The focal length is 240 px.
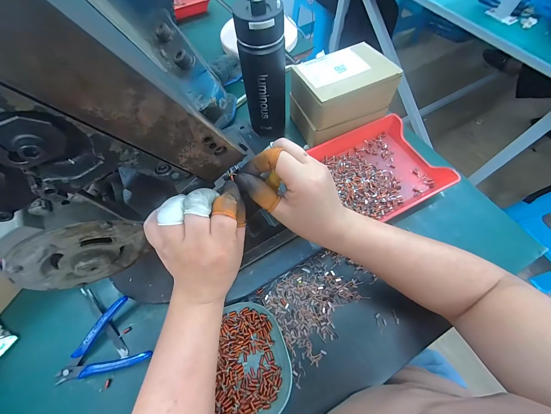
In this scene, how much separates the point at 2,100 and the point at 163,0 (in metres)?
0.196

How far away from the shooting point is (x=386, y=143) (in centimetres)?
46.6

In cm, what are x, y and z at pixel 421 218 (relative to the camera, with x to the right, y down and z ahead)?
(24.7, 2.0, 40.7)

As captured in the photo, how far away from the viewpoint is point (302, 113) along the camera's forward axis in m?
0.447

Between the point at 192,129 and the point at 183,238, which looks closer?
the point at 192,129

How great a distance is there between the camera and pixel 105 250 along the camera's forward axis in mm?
271

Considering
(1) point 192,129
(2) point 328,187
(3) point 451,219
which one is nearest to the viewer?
(1) point 192,129

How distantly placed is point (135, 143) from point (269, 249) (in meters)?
0.237

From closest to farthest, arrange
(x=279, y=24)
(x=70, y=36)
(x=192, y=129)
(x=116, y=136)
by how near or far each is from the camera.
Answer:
(x=70, y=36), (x=116, y=136), (x=192, y=129), (x=279, y=24)

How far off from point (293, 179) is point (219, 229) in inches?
3.11

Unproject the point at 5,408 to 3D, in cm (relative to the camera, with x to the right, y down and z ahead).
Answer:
(-34.2, 25.5, 30.5)

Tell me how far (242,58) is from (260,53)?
3.1 cm

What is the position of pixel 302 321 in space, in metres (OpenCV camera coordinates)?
(0.038, 0.160, 0.335)

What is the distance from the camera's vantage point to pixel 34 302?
1.172 feet

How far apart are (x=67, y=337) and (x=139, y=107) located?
1.271 ft

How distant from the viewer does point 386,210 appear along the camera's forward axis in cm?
40.0

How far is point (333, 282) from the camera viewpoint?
359mm

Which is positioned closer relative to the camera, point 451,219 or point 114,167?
point 114,167

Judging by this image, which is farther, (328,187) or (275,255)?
(275,255)

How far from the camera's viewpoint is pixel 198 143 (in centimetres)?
17.7

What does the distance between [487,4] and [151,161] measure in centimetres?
106.3

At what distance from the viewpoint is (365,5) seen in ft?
3.291

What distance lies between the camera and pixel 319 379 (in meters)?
0.304
